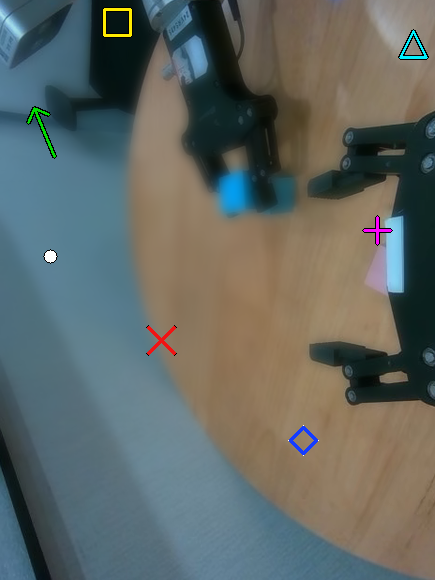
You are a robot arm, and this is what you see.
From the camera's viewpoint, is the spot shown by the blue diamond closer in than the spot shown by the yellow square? yep
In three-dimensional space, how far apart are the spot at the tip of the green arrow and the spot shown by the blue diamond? approx. 1310 mm
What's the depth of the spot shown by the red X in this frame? approx. 579 mm
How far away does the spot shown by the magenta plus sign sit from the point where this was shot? approx. 272 mm
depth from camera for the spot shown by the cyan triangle approx. 228 mm
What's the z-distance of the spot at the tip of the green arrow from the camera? approx. 1203 mm
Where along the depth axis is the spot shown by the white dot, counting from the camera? approx. 750 mm
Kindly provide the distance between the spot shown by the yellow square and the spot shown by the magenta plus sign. approx. 1152 mm
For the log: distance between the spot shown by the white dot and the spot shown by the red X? approx. 340 mm
